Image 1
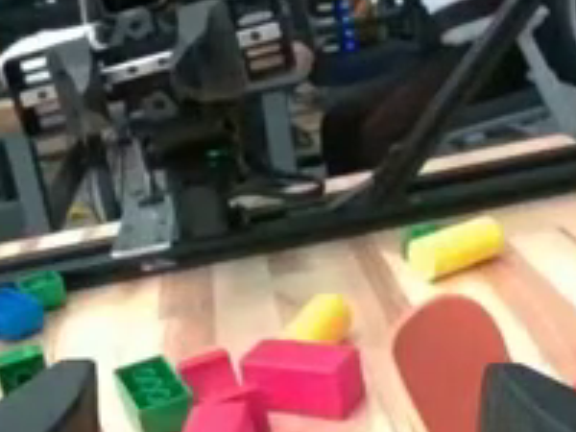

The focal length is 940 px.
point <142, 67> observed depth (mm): 578
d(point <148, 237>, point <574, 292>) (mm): 360
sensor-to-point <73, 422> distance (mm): 88
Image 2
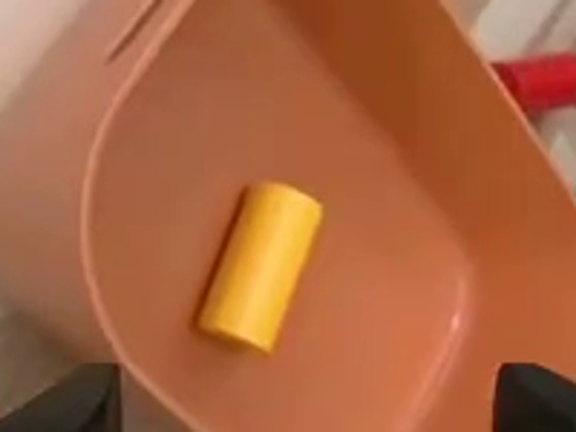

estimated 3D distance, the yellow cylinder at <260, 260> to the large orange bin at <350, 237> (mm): 75
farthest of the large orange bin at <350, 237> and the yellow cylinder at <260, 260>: large orange bin
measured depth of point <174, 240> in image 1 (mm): 773
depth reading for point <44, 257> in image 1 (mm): 814
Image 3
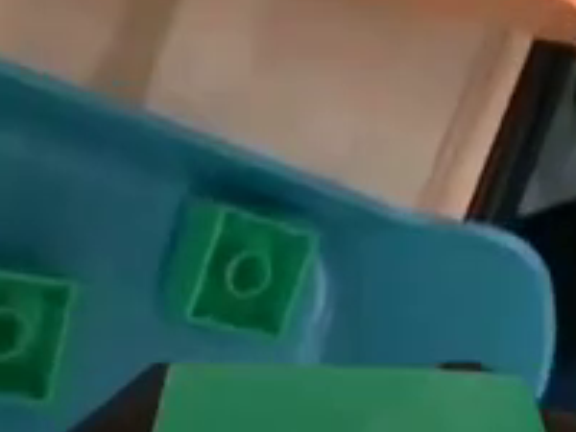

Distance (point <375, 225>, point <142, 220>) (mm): 66
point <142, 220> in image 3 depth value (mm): 265
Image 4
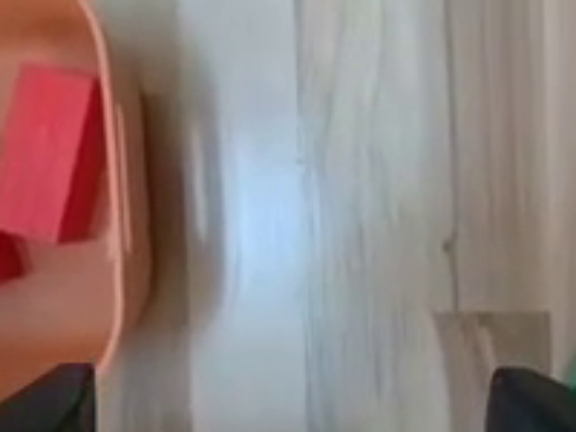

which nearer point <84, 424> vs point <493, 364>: point <84, 424>
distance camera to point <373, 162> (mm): 342
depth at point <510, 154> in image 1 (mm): 876
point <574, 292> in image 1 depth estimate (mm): 582
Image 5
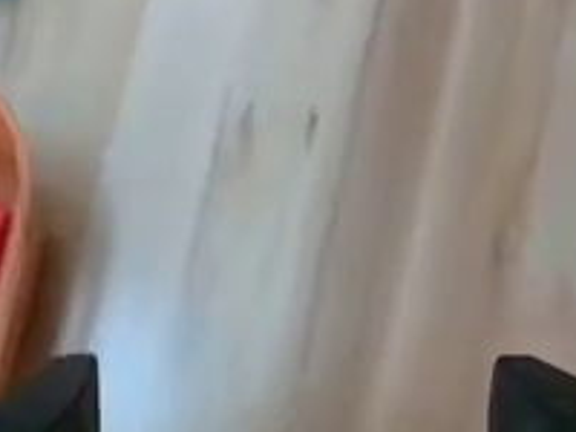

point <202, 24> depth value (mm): 397
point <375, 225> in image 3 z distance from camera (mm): 263
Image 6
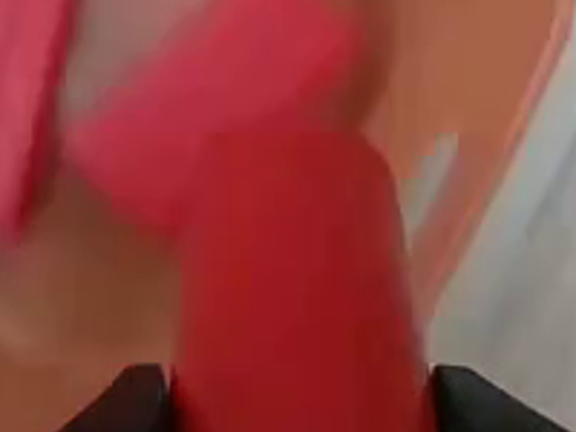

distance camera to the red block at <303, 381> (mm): 90
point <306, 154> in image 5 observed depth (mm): 387
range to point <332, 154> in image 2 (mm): 403
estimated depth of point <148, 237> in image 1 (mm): 788
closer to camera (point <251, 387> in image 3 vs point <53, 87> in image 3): point <251, 387> in image 3
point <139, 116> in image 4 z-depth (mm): 336
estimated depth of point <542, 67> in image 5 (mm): 398
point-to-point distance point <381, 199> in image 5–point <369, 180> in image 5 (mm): 10
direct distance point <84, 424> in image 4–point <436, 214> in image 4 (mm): 257
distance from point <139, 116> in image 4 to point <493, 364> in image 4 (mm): 155
